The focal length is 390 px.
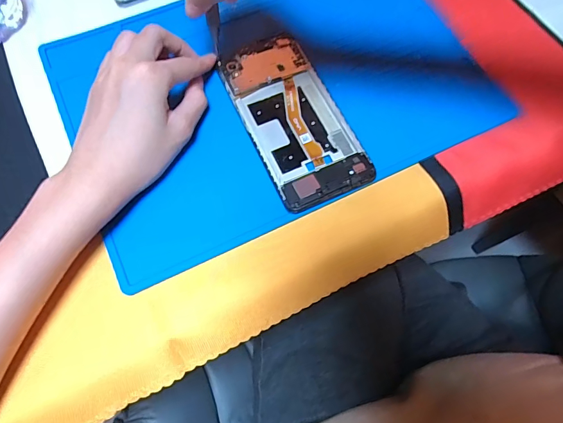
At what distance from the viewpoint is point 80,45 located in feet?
1.092

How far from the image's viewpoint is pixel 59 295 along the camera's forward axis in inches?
9.77

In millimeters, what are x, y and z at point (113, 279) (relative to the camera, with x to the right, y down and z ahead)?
(-109, 44, 254)

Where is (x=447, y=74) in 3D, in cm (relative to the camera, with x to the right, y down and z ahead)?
(13.6, -11.2, 32.1)

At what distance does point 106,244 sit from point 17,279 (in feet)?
0.187

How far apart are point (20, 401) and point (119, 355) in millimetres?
60

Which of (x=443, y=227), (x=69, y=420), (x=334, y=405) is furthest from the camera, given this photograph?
(x=334, y=405)

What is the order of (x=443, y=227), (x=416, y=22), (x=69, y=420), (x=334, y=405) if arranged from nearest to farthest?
1. (x=69, y=420)
2. (x=443, y=227)
3. (x=416, y=22)
4. (x=334, y=405)

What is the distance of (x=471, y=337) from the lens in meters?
0.448

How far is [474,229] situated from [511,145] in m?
0.833

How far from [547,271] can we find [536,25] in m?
0.348

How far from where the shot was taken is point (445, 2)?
0.350m

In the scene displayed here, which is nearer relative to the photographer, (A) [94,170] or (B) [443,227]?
(A) [94,170]

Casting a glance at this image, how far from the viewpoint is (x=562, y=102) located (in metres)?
0.310

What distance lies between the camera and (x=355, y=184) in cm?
27.6

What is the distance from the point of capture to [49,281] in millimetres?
229

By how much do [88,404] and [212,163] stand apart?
17.4cm

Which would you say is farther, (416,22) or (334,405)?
(334,405)

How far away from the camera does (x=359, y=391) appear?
0.378 meters

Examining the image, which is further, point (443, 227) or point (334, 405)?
point (334, 405)

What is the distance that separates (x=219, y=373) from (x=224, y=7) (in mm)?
440

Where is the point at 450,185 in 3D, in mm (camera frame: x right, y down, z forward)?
(124, -19, 289)

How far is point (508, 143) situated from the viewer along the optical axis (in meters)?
0.301
